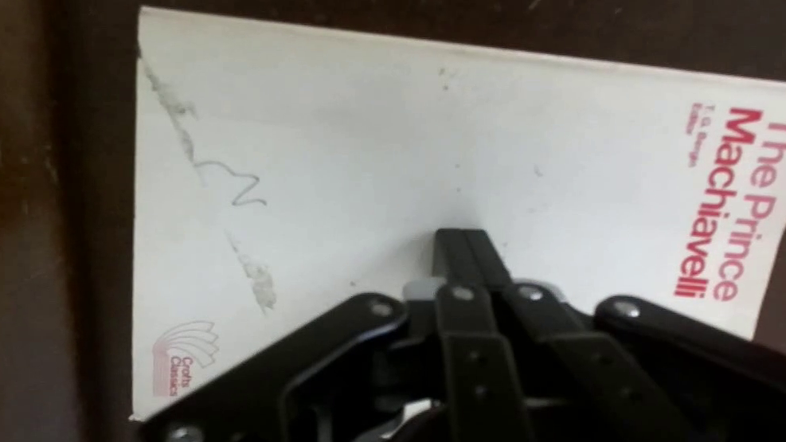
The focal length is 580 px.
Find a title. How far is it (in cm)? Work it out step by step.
Position in the image: (743, 125)
Opposite edges: (706, 296), (764, 123)
Span in pixels = sqrt((764 - 706)^2 + (296 - 123)^2) = 182 px
True span ≈ 5.5 cm
Distance from the camera = focal length * true span / span in pixels = 580 * 5.5 / 182 = 17.5 cm
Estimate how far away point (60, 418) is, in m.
0.176
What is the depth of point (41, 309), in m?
0.164
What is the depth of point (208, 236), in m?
0.174
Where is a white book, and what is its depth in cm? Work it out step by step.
Position in the image: (336, 141)
Opposite edges: (135, 212), (766, 285)
Span in pixels = sqrt((766 - 135)^2 + (285 - 212)^2) = 635 px
True span ≈ 19.5 cm
Distance from the camera = focal length * true span / span in pixels = 580 * 19.5 / 635 = 17.8 cm
